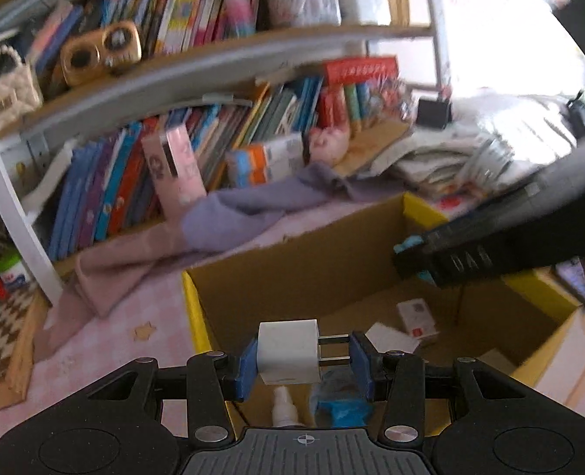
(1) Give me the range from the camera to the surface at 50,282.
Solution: approx. 47.6 centimeters
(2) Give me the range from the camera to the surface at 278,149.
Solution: approx. 61.8 centimeters
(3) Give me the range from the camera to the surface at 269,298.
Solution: approx. 31.1 centimeters
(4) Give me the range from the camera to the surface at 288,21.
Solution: approx. 50.6 centimeters
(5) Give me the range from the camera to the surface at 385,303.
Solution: approx. 36.2 centimeters
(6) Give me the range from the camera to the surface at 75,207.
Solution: approx. 53.4 centimeters
